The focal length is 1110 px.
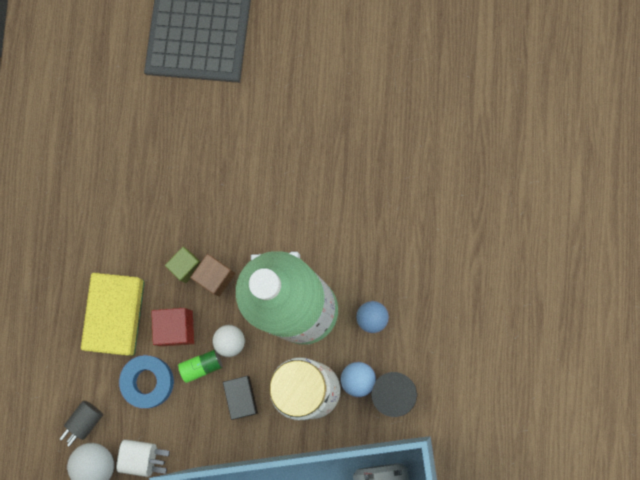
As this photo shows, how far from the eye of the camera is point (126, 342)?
142.1cm

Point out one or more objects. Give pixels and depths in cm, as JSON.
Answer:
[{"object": "plug", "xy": [140, 458], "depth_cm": 139.1}, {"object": "block", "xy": [183, 264], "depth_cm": 141.9}]

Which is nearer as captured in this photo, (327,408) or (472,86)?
(327,408)

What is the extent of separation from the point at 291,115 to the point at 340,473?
0.467 m

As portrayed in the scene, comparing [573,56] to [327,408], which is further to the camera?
[573,56]

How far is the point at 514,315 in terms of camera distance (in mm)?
1396

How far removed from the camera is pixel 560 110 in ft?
4.685

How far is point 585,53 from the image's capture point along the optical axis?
4.708ft

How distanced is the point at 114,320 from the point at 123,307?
0.020 metres

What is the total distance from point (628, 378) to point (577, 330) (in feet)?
0.276

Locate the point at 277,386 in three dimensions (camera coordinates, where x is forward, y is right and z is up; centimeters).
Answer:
(127.5, -4.9, -16.8)

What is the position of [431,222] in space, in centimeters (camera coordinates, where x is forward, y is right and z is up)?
(142.6, 14.3, 2.2)

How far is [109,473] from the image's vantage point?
1392 mm

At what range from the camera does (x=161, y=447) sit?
1.423 metres

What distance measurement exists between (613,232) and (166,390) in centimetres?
59.8

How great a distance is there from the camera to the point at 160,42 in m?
1.487

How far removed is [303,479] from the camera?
54.86 inches

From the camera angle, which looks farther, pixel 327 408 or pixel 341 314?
pixel 341 314
